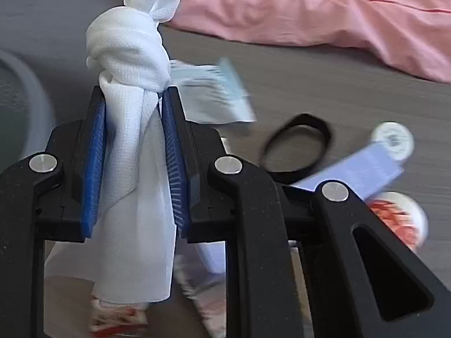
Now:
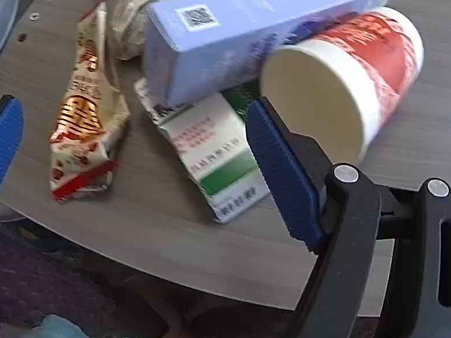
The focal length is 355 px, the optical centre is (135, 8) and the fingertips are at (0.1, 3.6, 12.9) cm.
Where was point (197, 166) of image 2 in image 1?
[218, 330]
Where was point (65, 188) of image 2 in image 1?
[104, 332]
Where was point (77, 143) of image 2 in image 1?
[117, 306]
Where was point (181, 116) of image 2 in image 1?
[209, 290]
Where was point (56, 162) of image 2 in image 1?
[97, 316]
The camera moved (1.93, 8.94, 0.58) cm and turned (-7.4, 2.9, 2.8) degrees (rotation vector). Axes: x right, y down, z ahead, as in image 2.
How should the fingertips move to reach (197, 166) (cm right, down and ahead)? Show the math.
Match in image 1: (218, 330)
Lens distortion: too large to triangulate
Depth by eye ≈ 15.5 cm
Right of the camera ≈ 2.9 cm
Down from the camera ≈ 7.6 cm
Offset = (right, down, depth) − fingertips = (2.9, 7.6, 15.5) − (0.1, 3.6, 12.9) = (2.8, 4.0, 2.6) cm
Is that point where the fingertips would close? no
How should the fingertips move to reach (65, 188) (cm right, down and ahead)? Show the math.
Match in image 1: (104, 332)
Lens distortion: too large to triangulate
Depth by eye ≈ 17.4 cm
Right of the camera ≈ -3.8 cm
Down from the camera ≈ 9.9 cm
Offset = (right, down, depth) − fingertips = (-3.8, 9.9, 17.4) − (0.1, 3.6, 12.9) = (-3.9, 6.3, 4.5) cm
Is that point where the fingertips would close? no
